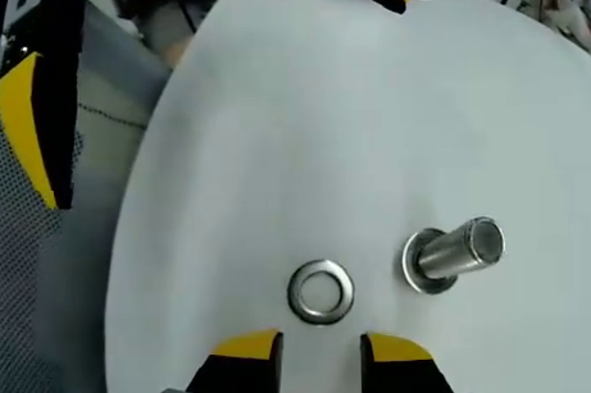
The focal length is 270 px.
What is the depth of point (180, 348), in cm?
13.5
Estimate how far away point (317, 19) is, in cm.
21.5
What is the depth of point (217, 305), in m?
0.143
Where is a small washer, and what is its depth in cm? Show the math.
Location: (330, 268)
Edge pixels: (298, 269), (344, 315)
Apparent span = sqrt((344 - 298)**2 + (315 - 269)**2) = 65 px
Real span ~ 3.5 cm
Distance = focal length * real span / apparent span = 270 * 3.5 / 65 = 14.5 cm
